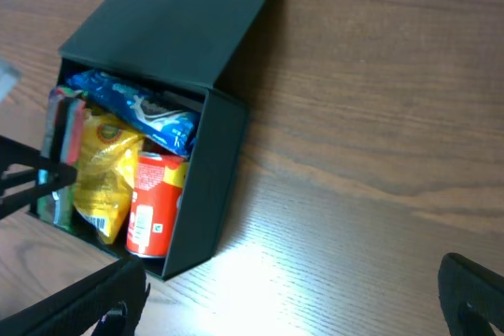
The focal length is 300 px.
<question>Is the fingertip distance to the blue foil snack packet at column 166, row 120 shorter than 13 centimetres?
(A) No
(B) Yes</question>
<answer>A</answer>
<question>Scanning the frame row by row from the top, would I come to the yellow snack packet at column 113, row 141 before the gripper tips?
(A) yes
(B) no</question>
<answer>A</answer>
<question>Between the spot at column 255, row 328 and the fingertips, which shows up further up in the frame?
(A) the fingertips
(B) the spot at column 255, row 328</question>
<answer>A</answer>
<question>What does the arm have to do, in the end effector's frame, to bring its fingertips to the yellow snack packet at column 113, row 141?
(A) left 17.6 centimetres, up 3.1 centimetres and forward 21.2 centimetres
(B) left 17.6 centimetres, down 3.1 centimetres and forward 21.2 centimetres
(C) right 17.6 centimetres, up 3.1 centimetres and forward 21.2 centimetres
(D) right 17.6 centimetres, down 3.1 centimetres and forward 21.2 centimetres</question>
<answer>B</answer>
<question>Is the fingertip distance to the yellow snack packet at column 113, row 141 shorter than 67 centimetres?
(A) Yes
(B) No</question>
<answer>A</answer>
